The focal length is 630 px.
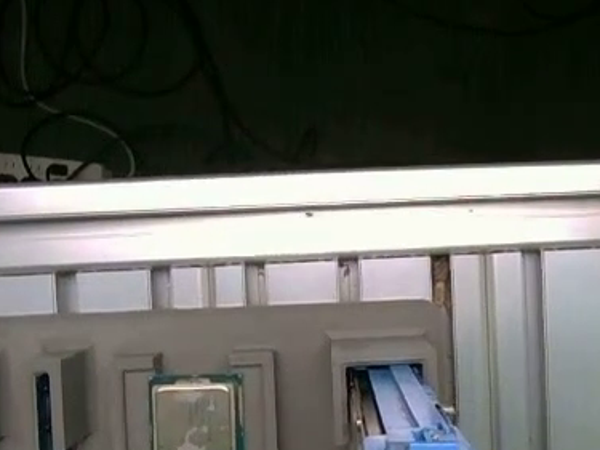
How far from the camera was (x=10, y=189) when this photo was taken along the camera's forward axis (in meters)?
0.282

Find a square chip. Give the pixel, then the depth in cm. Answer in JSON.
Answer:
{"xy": [199, 420], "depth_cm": 25.3}

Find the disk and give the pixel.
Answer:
(418, 441)

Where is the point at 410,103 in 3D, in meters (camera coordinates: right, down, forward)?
(0.195, -0.213, 1.105)

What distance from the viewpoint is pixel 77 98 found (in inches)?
45.53

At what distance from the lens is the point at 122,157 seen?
45.09 inches

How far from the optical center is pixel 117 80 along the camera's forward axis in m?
1.150

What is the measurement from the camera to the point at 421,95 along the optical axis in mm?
1104

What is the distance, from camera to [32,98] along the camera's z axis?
1165 millimetres

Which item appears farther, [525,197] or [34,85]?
[34,85]

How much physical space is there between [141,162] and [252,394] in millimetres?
938

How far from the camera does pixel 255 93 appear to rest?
1.127 metres

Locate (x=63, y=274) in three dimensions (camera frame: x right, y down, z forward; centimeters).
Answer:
(-9.9, 2.1, 28.1)

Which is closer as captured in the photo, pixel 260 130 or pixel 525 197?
pixel 525 197

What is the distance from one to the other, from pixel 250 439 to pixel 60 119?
1020 millimetres

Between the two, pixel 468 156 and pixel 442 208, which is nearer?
pixel 442 208

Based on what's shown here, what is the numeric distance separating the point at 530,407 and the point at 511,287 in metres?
0.054

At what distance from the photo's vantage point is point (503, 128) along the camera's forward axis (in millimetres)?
1093

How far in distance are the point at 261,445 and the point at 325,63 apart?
942mm

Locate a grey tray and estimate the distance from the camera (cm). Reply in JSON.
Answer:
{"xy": [288, 330], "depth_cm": 26.5}
